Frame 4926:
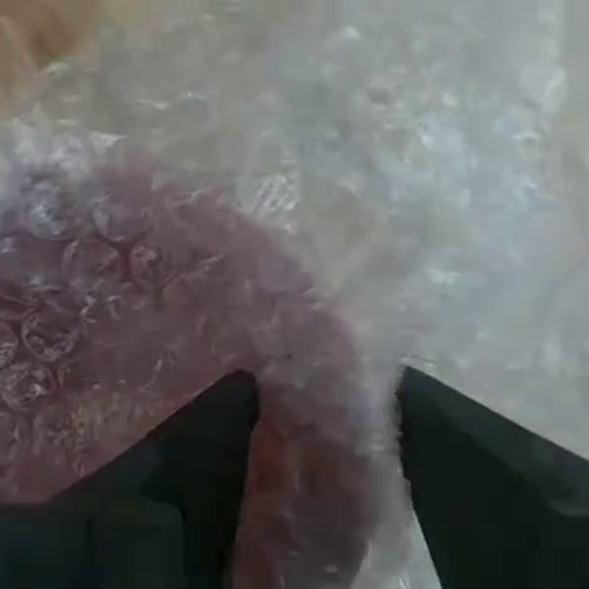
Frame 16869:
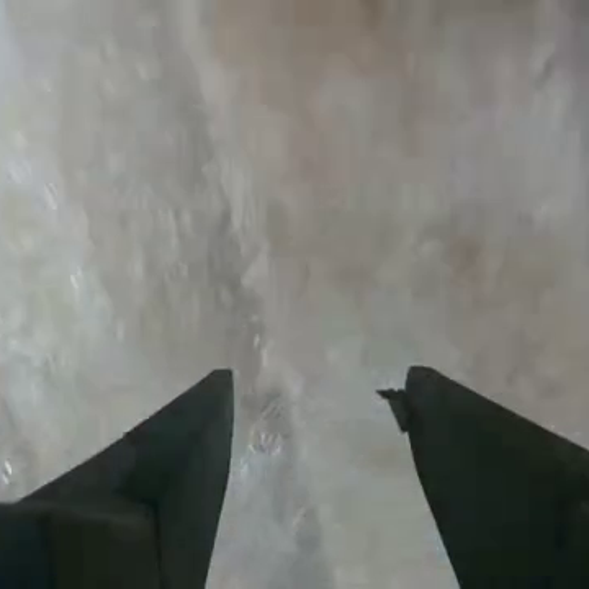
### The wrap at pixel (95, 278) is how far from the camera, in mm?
157 mm.

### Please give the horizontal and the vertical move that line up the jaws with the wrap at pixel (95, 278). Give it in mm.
61 mm to the left, 6 mm up.

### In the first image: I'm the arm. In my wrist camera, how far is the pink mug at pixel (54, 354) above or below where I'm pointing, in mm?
2 mm up.

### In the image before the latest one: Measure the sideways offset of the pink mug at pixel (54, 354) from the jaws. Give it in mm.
58 mm to the left.

